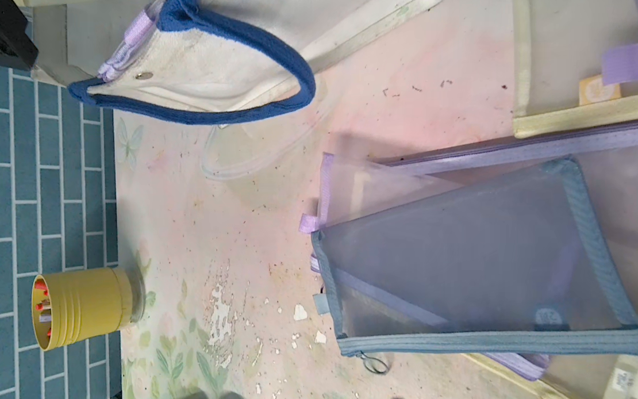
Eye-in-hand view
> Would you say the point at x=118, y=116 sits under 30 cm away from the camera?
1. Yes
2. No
2.
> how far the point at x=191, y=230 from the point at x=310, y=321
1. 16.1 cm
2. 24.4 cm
2.
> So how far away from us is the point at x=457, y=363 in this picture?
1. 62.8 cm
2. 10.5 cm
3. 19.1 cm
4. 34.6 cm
4.
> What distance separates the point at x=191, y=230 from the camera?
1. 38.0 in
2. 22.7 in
2.
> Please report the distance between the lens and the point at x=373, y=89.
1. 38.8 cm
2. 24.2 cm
1.
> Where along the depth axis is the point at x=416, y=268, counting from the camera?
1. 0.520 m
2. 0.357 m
2.
